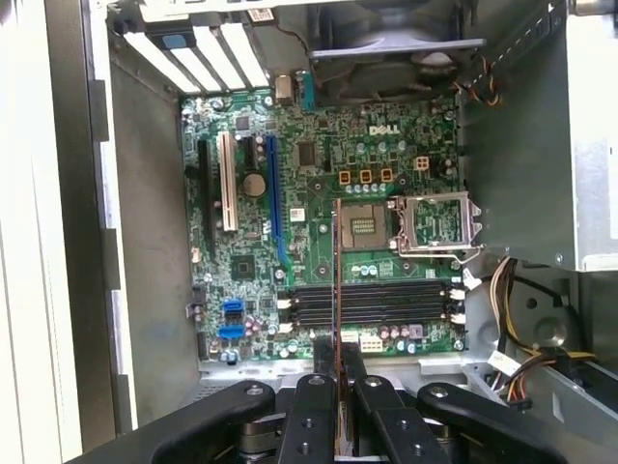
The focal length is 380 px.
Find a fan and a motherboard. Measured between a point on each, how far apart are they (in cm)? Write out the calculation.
Fan: at (402, 50), depth ≈ 19.6 cm
Motherboard: at (268, 161), depth ≈ 33.4 cm
Offset across the image ≈ 8.9 cm
Depth offset = 33.4 - 19.6 = 13.8 cm
Total distance = √(offset across the image² + depth offset²) = √(8.9² + 13.8²) = 16.4 cm
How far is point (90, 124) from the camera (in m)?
0.190
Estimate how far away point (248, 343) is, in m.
0.352
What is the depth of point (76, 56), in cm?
18.8
